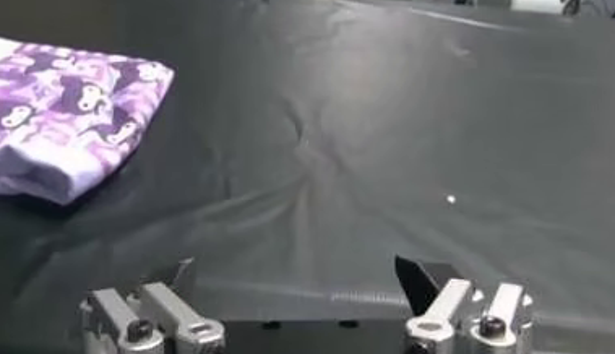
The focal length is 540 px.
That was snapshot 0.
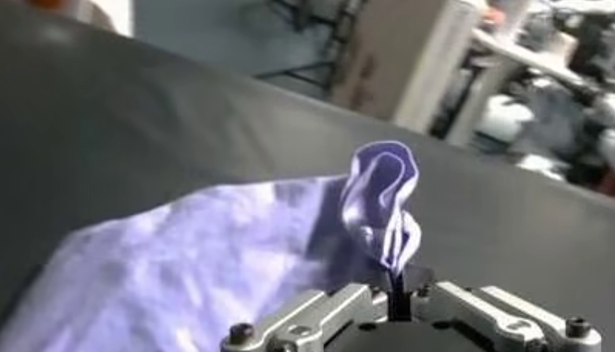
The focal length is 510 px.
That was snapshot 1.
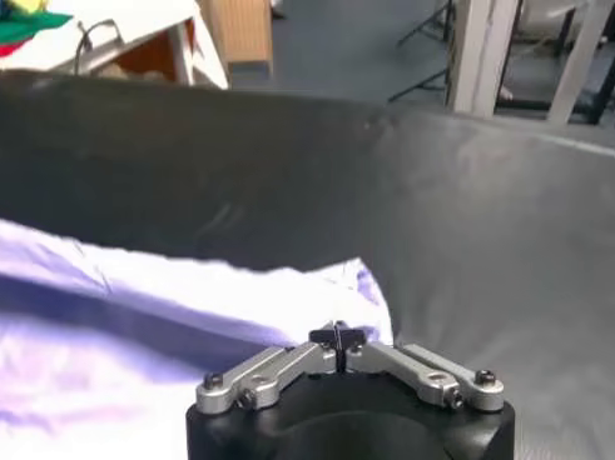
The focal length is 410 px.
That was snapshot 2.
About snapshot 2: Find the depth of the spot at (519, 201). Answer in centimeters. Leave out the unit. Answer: 38.9
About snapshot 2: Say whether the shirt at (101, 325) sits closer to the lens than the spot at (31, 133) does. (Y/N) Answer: Y.
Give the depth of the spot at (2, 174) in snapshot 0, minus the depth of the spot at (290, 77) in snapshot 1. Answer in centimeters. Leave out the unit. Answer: -227.6
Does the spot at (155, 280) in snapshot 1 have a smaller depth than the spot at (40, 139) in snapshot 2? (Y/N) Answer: Y.
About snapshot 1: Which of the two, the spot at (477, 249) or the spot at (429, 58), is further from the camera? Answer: spot at (429, 58)
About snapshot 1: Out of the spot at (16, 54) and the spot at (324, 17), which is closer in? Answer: spot at (16, 54)
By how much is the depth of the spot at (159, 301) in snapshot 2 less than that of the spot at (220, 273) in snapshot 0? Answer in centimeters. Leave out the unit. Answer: 7.1
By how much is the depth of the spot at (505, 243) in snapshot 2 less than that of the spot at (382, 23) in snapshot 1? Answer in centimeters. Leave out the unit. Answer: 130.5
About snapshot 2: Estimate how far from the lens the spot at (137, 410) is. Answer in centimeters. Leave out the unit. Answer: 26.5
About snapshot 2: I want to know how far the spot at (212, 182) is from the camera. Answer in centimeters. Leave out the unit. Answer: 44.1
